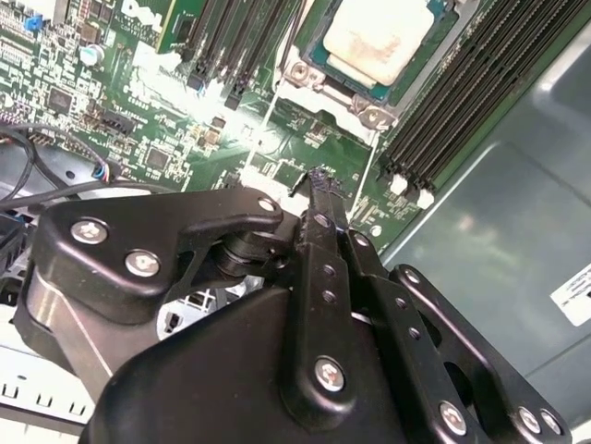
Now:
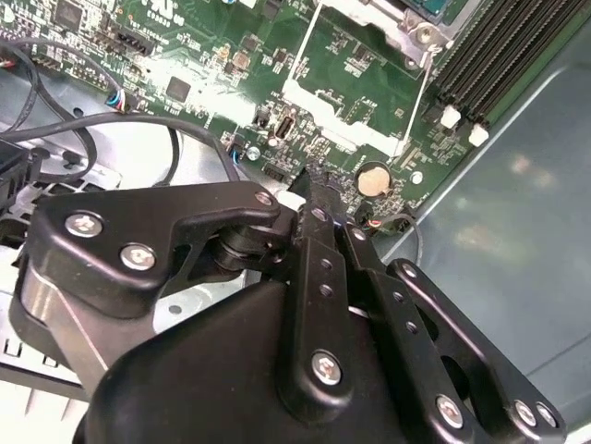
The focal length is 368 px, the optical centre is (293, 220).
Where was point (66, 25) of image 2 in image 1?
[57, 109]
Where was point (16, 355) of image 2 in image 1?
[12, 396]
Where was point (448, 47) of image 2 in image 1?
[394, 125]
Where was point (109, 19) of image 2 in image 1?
[95, 104]
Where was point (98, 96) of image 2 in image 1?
[87, 164]
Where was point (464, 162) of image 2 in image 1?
[418, 218]
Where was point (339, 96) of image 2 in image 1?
[301, 164]
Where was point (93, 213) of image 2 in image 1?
on the gripper
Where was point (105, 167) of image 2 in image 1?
hidden
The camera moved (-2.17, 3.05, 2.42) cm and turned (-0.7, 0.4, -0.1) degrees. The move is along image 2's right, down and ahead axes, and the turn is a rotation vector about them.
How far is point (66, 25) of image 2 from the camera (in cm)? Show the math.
Match in image 1: (57, 109)
Lens distortion: small
Corrected for the turn = (57, 109) rotated by (0.7, -0.4, 0.1) degrees = (53, 103)
Disparity in y = 103 - 25 = 78 px
Pixels from centre = 103 - 220 = -117 px
Depth = (focal length * move down - pixels from centre * move ahead) / disparity = (368 * 3.05 - (-117) * 2.42) / 78 = (1122.4 - (-283.14)) / 78 = 1405.54 / 78 = 18.0 cm
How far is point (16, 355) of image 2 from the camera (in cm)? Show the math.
Match in image 1: (12, 396)
Lens distortion: small
Corrected for the turn = (12, 396) rotated by (0.7, -0.4, 0.1) degrees = (9, 391)
Disparity in y = 391 - 355 = 36 px
Pixels from centre = 391 - 220 = 171 px
Depth = (focal length * move down - pixels from centre * move ahead) / disparity = (368 * 3.05 - 171 * 2.42) / 36 = (1122.4 - 413.82) / 36 = 708.58 / 36 = 19.7 cm
